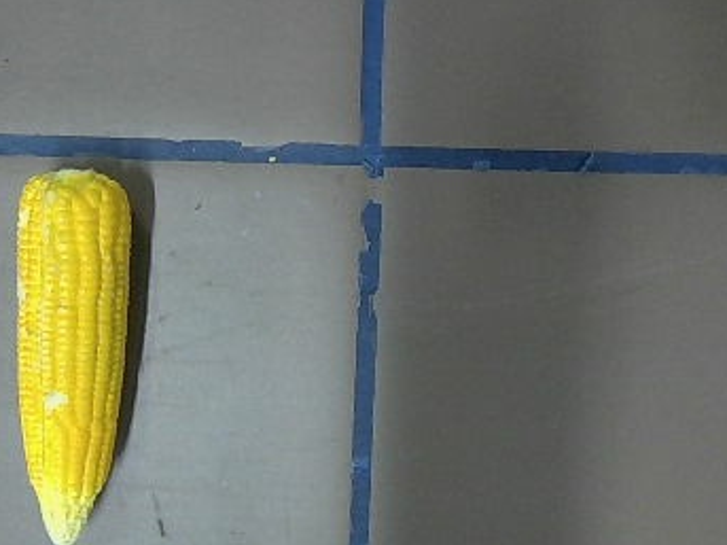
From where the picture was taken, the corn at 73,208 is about 43.0 cm away.
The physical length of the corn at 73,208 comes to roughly 18.1 cm.
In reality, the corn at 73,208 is 4.6 cm wide.
